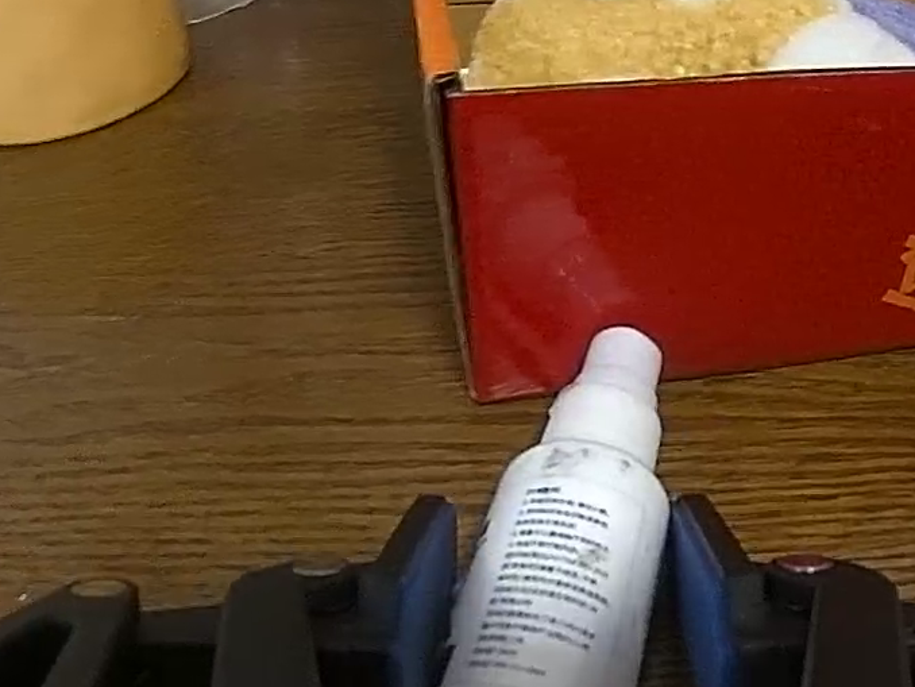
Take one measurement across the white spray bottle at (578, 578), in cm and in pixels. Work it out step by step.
Real size: about 2.6 cm
Edge pixels: (476, 553), (654, 597)
Apparent size = sqrt((654 - 476)^2 + (597 - 553)^2) = 183 px
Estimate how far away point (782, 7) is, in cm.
23.6
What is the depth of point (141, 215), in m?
0.270
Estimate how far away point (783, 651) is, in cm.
10.0
